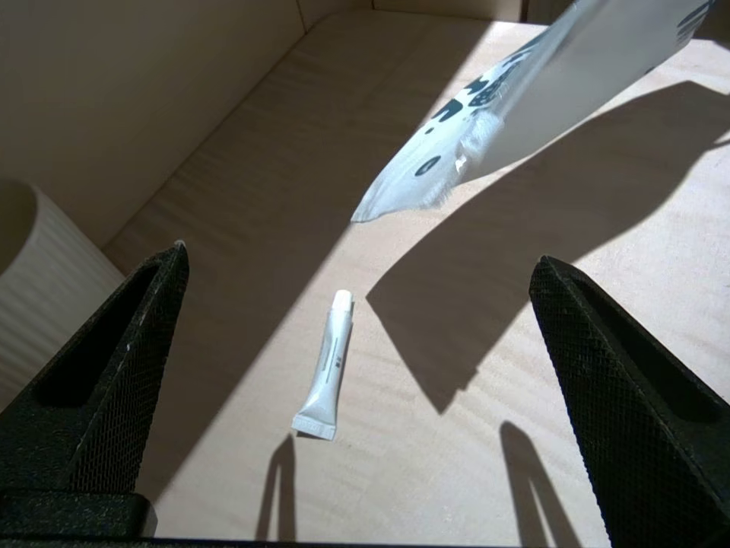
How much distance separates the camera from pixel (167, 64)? 31.9 cm.
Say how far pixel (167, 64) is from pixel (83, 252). 15.9 cm.
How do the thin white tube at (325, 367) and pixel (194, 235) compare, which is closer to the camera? The thin white tube at (325, 367).
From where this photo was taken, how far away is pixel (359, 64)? 39.1 cm.
